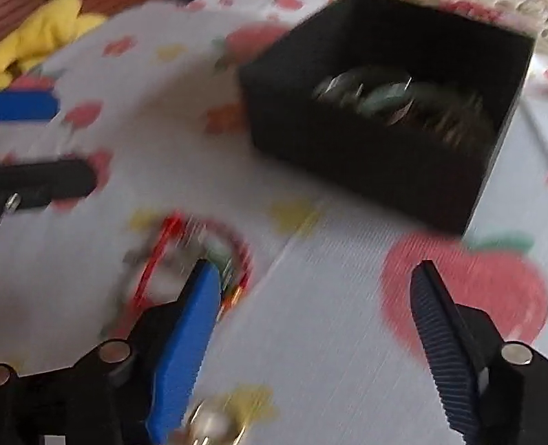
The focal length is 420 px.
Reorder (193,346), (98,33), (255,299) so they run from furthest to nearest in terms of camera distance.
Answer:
1. (98,33)
2. (255,299)
3. (193,346)

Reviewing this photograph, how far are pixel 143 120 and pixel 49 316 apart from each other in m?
0.147

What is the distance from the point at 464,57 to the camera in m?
0.230

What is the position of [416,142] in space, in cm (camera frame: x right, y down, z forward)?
(5.6, -3.1, 16.0)

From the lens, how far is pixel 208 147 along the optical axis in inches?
9.72

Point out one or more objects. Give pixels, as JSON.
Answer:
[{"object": "small gold ring", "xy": [215, 428]}]

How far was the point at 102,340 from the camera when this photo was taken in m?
0.176

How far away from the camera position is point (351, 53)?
0.271 m

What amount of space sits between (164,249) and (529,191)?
19.2 cm

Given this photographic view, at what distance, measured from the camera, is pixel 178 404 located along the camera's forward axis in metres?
0.082

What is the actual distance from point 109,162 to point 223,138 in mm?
74

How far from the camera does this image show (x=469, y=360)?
7.5 centimetres

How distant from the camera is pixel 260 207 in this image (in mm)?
215

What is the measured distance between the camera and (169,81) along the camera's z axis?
0.300 metres

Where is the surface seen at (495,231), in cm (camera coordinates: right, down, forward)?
(10.7, 0.7, 18.7)

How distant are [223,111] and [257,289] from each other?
13.4cm

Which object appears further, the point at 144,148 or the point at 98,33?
the point at 98,33

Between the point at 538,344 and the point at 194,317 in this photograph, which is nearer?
the point at 194,317
